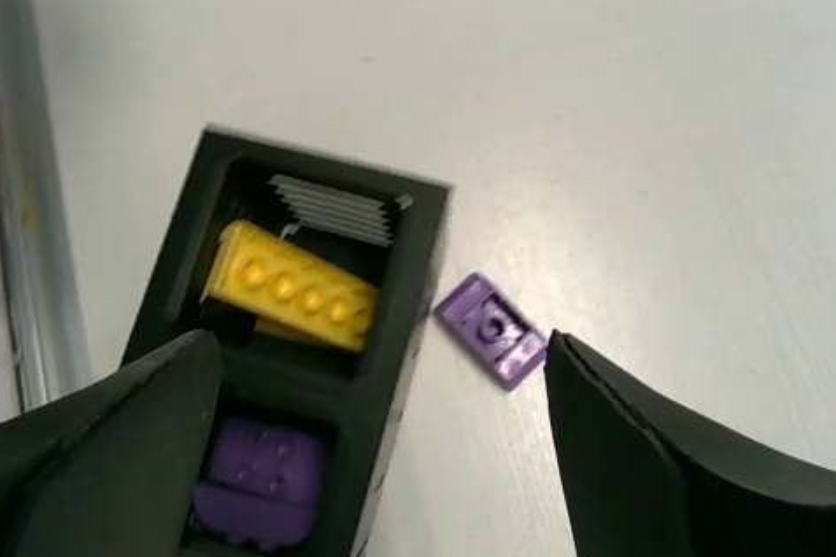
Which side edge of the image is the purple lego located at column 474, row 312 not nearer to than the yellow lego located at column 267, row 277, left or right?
left

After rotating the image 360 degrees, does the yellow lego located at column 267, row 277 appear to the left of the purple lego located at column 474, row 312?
yes

